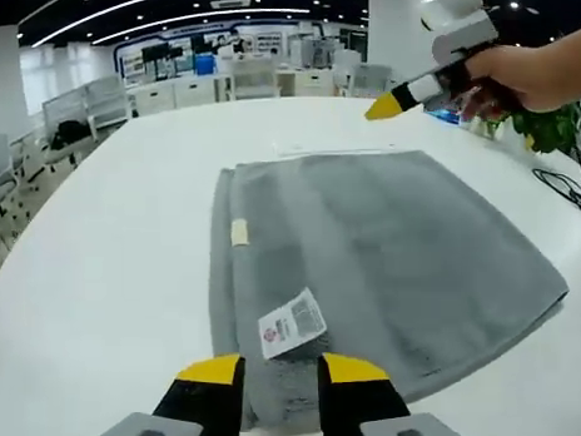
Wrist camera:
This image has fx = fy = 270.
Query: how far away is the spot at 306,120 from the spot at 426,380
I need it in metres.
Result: About 0.626 m apart.
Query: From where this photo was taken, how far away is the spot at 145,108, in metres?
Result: It's 2.188 m away.
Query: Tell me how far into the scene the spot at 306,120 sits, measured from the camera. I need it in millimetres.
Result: Somewhere near 650 mm.
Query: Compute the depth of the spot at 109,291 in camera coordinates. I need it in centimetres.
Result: Maybe 19.8 cm.
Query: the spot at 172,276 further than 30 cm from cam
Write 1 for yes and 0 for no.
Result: 0
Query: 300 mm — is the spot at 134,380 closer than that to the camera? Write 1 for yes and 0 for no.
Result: 1
